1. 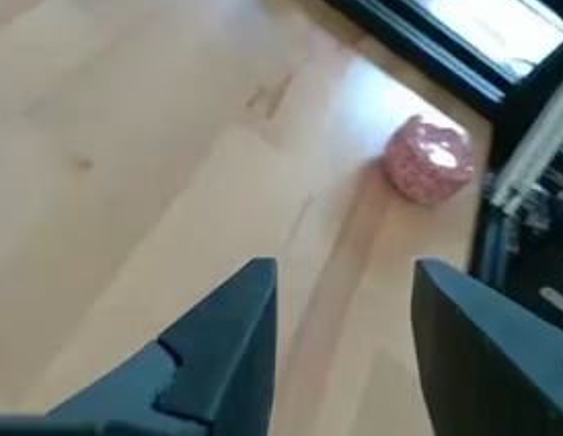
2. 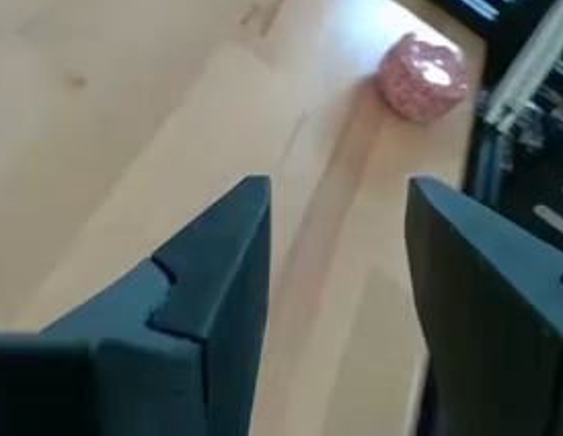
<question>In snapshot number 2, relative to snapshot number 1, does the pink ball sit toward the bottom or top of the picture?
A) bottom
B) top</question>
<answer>B) top</answer>
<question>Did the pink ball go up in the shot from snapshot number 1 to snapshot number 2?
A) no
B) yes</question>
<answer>B) yes</answer>
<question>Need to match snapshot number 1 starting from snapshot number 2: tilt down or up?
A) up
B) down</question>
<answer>A) up</answer>
